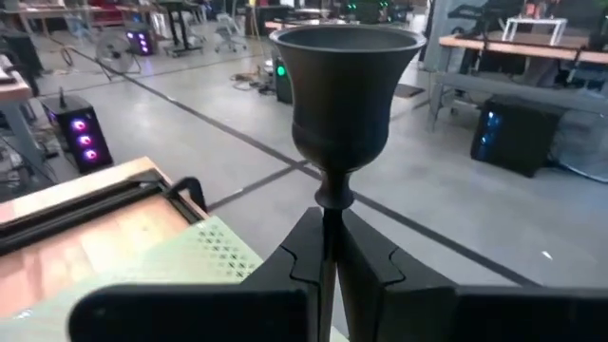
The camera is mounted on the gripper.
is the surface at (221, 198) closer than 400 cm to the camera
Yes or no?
Yes
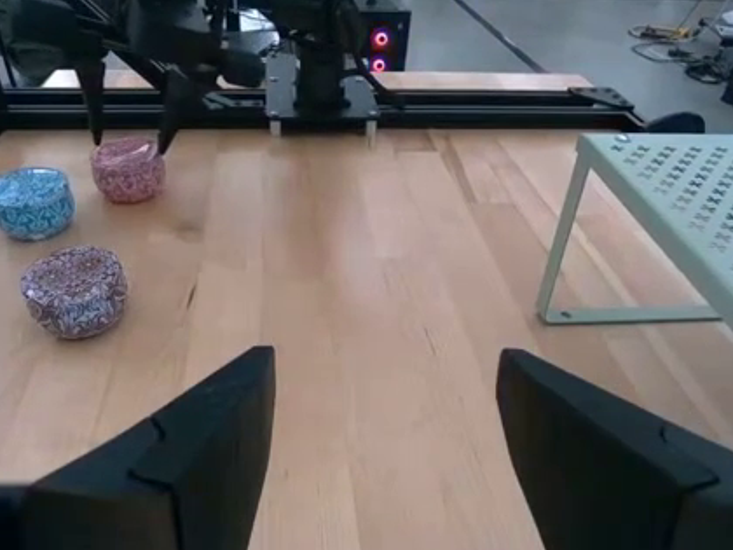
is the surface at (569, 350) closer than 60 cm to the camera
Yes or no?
Yes
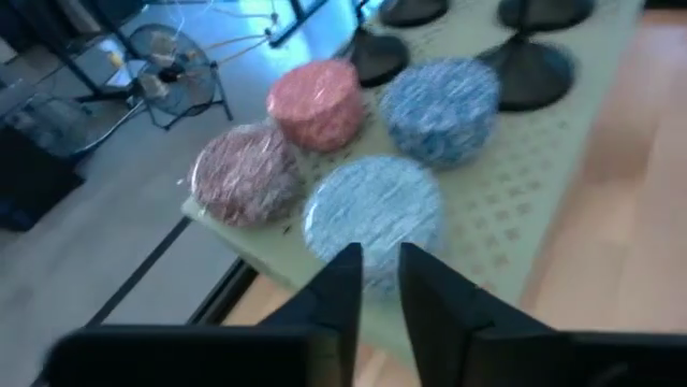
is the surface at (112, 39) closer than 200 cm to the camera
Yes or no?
No
